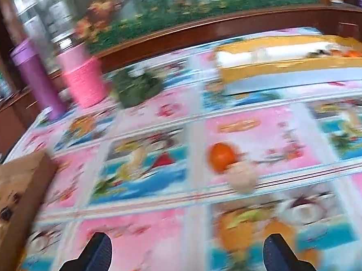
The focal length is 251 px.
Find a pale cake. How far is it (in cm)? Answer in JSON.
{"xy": [243, 179], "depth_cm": 23.0}
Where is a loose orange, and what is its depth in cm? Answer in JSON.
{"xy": [222, 156], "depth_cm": 25.2}
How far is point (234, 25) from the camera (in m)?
1.149
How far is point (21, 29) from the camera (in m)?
1.138
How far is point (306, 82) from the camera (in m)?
0.352
